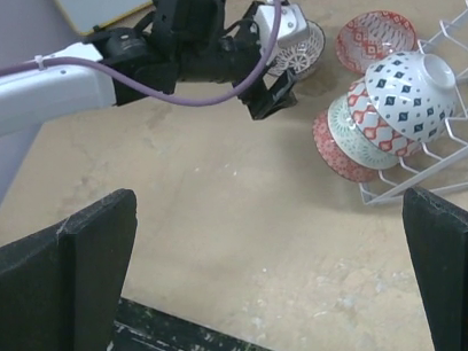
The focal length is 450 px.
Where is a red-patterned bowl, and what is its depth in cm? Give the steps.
Location: (376, 33)
Edges: (337, 56), (408, 21)
Apparent size = sqrt((408 - 337)^2 + (56 - 21)^2) = 79 px
Real size ≈ 11.7 cm
Depth = focal length * real size / apparent size = 450 * 11.7 / 79 = 66.6 cm
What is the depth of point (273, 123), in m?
0.740
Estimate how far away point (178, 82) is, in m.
0.534
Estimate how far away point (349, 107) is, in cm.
53.8
